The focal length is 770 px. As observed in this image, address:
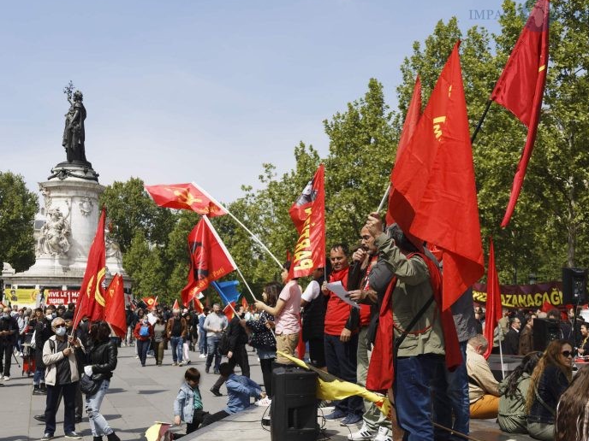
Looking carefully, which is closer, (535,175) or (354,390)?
(354,390)

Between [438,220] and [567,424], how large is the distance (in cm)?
240

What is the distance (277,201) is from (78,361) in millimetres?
32894

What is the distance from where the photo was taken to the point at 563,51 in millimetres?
27322

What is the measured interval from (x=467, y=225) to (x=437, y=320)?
0.77 m

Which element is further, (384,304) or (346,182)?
(346,182)

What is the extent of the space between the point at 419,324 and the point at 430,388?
0.46m

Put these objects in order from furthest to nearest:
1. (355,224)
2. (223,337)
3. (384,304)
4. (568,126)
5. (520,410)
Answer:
(355,224) → (568,126) → (223,337) → (520,410) → (384,304)

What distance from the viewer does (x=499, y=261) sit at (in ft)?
121

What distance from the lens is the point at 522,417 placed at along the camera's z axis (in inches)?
300

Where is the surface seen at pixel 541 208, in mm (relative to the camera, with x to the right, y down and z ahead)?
(9410, -473, 29304)

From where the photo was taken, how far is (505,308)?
1019 inches

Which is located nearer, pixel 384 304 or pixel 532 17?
pixel 384 304

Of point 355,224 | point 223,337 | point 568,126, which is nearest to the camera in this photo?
point 223,337

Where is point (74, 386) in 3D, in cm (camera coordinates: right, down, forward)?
(-300, 226, 1050)

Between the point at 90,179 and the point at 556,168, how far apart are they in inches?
1062

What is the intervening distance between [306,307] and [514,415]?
9.42ft

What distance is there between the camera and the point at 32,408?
13.4m

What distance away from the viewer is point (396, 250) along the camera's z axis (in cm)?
540

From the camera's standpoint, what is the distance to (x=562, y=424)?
22.3ft

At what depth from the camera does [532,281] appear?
3153cm

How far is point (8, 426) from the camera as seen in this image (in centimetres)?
1154

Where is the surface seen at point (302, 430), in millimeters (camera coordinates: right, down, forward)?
(69, 1786, 6545)
